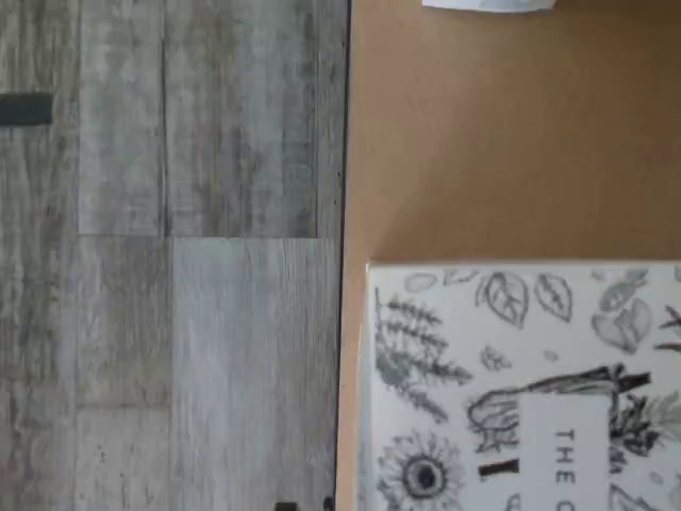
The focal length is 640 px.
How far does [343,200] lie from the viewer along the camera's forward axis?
14.30 inches

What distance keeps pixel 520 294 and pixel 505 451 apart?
0.086 ft

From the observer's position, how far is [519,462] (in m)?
0.11

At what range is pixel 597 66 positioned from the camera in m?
0.29

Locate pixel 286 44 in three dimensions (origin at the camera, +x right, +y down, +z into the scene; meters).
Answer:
(-0.036, -0.126, 0.364)

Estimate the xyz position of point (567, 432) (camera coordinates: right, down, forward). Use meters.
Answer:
(0.036, 0.027, 0.106)

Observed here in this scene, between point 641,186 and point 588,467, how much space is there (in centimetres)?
21.6

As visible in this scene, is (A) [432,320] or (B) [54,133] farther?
(B) [54,133]

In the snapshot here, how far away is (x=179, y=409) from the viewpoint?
36.6 cm

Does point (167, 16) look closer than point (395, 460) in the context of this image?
No

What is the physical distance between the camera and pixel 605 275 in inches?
4.26

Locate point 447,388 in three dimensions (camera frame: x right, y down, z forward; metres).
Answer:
(0.017, 0.020, 0.109)

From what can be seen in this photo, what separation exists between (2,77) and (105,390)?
0.19 metres

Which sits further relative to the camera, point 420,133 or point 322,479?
point 322,479

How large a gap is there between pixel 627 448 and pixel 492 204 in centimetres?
19.4

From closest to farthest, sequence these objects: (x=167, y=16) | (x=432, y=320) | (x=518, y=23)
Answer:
(x=432, y=320), (x=518, y=23), (x=167, y=16)

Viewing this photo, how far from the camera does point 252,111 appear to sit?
1.197ft

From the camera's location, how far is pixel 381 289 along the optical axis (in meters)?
0.11

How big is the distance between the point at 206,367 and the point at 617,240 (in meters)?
0.23

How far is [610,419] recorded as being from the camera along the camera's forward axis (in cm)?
10.6

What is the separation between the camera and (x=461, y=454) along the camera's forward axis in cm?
10.8

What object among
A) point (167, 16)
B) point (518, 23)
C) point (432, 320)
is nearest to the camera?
point (432, 320)

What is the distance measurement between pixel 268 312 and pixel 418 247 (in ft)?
0.37
